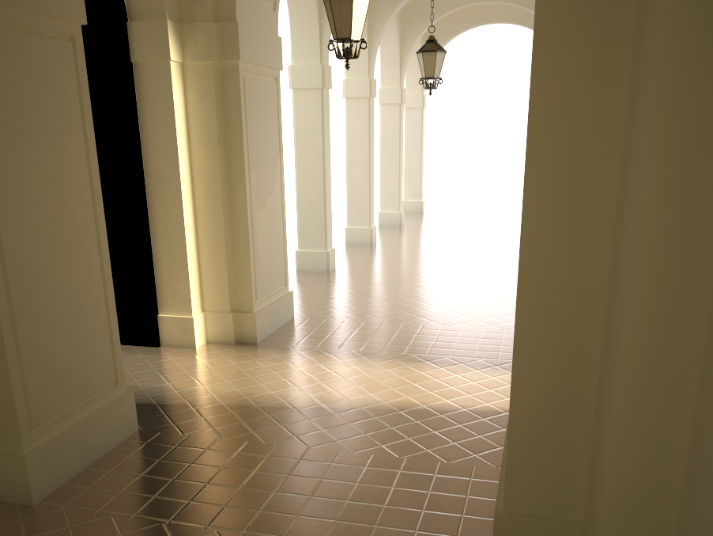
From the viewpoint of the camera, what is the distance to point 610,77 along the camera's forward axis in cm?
369

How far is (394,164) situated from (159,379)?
14.7 metres

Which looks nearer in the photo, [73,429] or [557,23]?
[557,23]

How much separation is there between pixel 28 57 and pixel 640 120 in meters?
4.35

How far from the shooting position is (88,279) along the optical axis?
595 cm

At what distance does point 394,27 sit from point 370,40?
133 inches

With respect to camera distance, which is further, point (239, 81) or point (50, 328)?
point (239, 81)

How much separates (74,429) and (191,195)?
420cm

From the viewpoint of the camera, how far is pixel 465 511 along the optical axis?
5013 millimetres

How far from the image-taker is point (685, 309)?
2832 mm

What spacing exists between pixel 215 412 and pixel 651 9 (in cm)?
544

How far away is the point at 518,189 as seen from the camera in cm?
3582

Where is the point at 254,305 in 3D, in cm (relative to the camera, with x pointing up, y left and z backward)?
(-51, 139, -947)

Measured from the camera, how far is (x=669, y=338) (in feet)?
9.40

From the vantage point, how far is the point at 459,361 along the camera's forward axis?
860 centimetres

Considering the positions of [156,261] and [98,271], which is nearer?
[98,271]

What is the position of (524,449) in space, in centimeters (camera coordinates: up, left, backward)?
(-111, -103, -414)

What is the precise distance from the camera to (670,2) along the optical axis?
2677 mm

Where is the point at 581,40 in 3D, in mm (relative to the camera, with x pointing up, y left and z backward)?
(1130, -1135, -3695)

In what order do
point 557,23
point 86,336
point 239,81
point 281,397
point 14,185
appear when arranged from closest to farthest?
point 557,23 < point 14,185 < point 86,336 < point 281,397 < point 239,81

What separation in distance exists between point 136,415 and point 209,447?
0.89m

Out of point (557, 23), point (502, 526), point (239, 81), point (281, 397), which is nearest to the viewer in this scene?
point (557, 23)

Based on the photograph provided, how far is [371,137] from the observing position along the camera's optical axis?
17.8 meters
